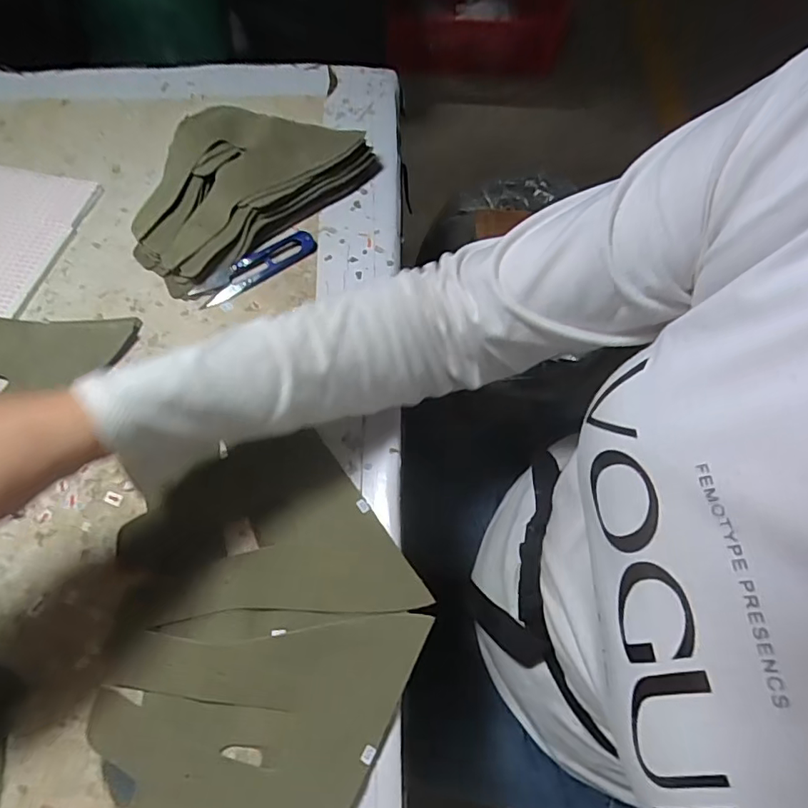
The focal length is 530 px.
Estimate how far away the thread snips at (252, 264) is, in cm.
42.4
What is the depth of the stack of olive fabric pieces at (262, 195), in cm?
44.3
